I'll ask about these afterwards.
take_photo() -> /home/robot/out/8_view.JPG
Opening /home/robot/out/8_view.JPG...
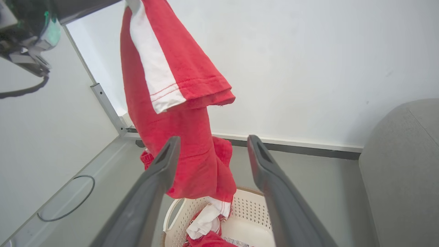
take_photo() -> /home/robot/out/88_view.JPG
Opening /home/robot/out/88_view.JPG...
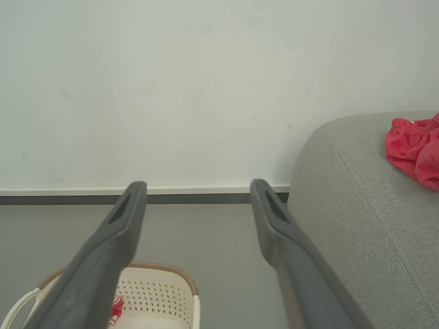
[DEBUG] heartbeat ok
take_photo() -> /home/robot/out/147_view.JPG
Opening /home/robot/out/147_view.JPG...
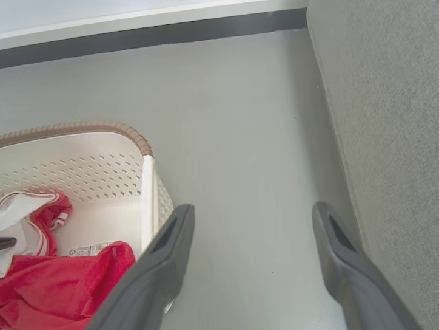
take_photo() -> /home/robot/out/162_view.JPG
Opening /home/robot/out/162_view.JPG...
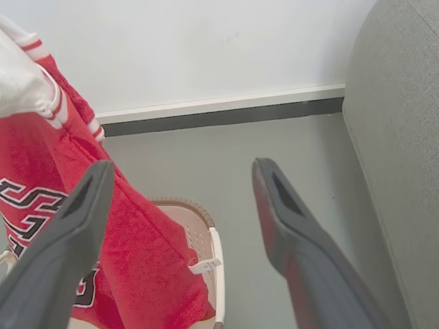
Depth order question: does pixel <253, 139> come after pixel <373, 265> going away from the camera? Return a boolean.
True
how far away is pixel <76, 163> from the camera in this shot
22.9 centimeters.
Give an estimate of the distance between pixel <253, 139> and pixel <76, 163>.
54.5 centimeters.
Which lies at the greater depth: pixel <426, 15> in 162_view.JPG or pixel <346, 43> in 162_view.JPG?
Pixel <346, 43> in 162_view.JPG.
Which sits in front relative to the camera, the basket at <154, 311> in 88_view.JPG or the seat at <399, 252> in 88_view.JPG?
The seat.
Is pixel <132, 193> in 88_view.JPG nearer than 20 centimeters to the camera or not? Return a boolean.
True
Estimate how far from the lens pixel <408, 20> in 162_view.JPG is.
41.0 centimeters.
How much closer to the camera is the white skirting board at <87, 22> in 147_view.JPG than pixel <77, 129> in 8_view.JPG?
13.9 centimeters.
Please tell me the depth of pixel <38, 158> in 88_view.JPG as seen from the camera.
73.2 centimeters.
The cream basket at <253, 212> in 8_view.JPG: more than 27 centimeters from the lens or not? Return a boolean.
True
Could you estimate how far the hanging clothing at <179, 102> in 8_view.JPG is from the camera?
14.6 centimeters.
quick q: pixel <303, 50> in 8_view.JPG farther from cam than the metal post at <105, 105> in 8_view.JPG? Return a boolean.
False
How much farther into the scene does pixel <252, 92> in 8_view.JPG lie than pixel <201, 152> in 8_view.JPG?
42.0 centimeters.
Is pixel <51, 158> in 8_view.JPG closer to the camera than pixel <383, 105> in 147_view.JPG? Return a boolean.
False
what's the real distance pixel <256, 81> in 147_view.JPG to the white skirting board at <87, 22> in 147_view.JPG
31.9 centimeters.
